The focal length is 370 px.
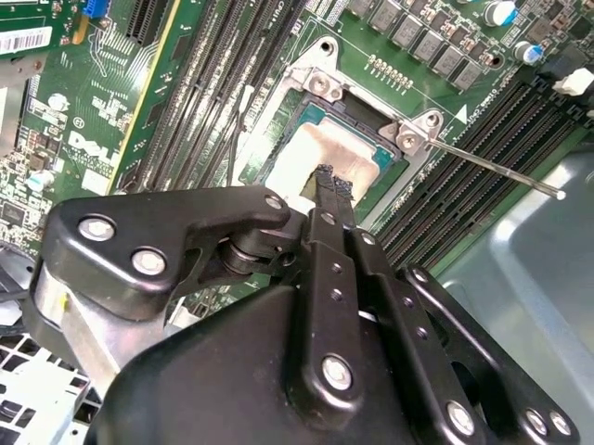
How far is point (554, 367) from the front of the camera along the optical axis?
13.1 centimetres

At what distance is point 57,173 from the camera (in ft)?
0.617

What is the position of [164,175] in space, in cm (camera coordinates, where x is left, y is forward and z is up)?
(6.4, 18.0, 2.2)

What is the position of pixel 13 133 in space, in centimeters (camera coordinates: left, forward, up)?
(13.5, 17.4, 4.2)

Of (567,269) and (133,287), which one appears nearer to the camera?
(133,287)

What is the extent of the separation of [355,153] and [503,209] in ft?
0.272

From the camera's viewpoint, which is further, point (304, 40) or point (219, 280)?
point (304, 40)

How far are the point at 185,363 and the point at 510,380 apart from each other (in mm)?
80

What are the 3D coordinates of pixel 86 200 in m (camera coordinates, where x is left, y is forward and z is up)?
(0.042, 0.074, 0.004)

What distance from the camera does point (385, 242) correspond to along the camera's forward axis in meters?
0.196

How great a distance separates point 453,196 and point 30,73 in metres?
0.184

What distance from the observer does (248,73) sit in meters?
0.156

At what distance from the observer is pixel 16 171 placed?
0.188m

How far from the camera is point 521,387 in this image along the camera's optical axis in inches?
3.52

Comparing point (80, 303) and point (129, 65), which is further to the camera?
point (129, 65)

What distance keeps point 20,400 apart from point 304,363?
24.6cm

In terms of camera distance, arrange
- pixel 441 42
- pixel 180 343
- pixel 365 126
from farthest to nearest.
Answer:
1. pixel 365 126
2. pixel 441 42
3. pixel 180 343

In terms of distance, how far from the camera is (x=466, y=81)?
148mm

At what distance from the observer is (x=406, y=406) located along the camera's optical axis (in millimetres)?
70

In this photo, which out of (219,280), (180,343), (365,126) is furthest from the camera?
(365,126)

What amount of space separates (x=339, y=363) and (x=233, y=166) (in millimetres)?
131

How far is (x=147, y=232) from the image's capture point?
0.246 feet
